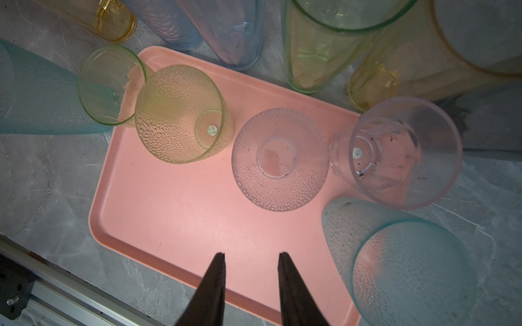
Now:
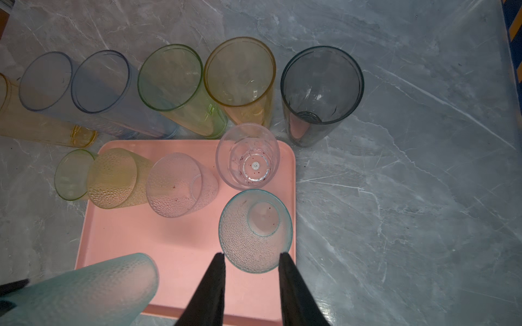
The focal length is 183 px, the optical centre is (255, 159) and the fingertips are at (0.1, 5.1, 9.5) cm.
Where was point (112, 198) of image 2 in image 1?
[164, 140]
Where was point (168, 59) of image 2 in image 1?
out of view
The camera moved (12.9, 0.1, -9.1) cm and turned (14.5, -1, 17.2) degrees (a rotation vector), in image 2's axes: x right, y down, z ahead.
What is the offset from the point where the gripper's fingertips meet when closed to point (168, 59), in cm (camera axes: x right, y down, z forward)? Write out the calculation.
Same point in image 1: out of view, so can't triangulate
Depth ≈ 23.3 cm
Right of the camera ≈ -11.1 cm
Down from the camera ≈ -11.9 cm
From the fingertips = (right, down, depth) - fingertips = (-11.1, -11.9, 23.3) - (0.1, 5.1, 9.5) = (-11.2, -17.0, 13.8) cm
Between the fingers? no
